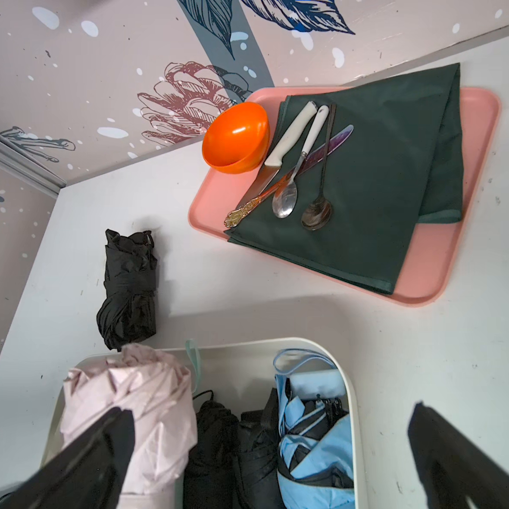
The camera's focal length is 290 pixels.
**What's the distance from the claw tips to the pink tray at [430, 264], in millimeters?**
Approximately 280 millimeters.

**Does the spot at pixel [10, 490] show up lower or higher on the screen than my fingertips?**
Lower.

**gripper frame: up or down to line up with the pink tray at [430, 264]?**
Down.

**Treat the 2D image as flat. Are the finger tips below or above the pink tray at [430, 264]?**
Below.

